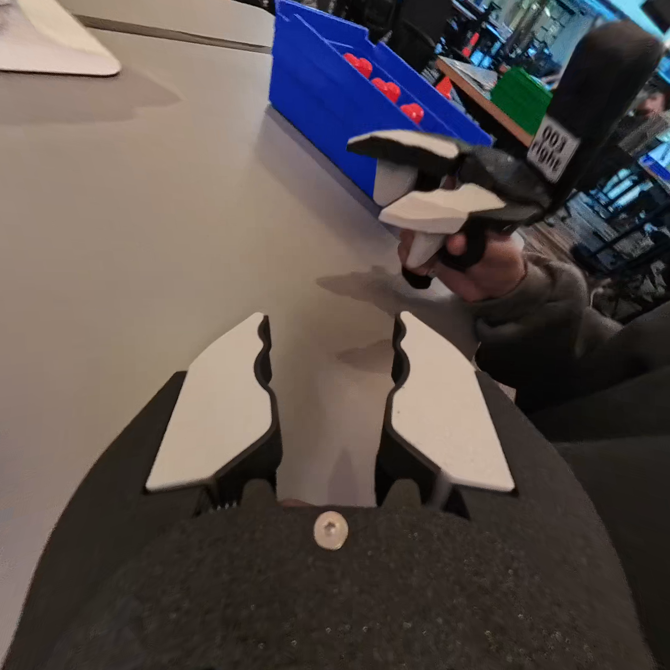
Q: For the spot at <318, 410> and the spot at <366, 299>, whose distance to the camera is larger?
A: The spot at <366, 299>
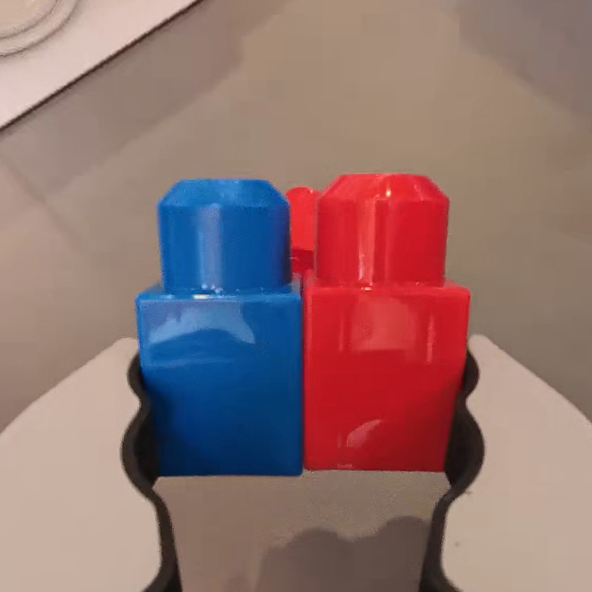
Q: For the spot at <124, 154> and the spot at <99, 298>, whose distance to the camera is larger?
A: The spot at <124, 154>
